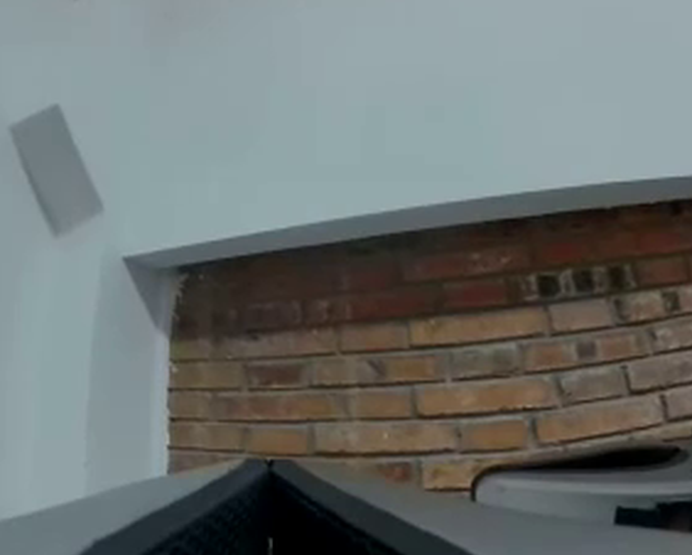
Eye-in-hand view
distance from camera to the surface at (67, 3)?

0.619 m

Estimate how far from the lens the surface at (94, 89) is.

0.582 m

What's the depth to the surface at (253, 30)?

0.733 m

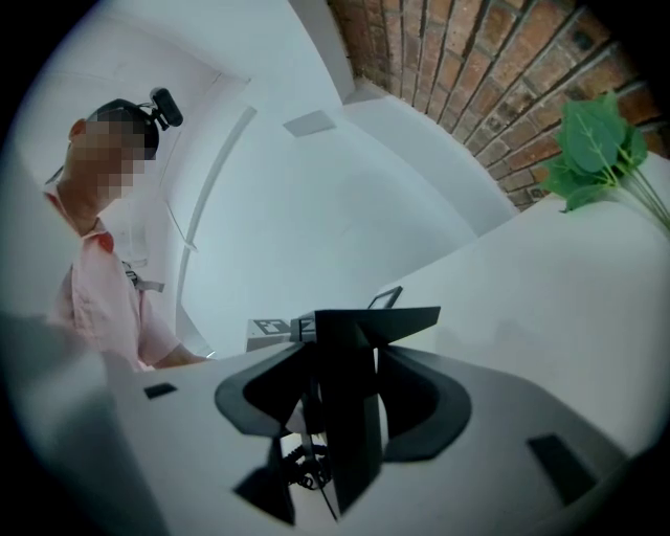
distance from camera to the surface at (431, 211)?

0.634 m

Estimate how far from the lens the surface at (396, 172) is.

0.632 m

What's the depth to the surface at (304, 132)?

0.686 m

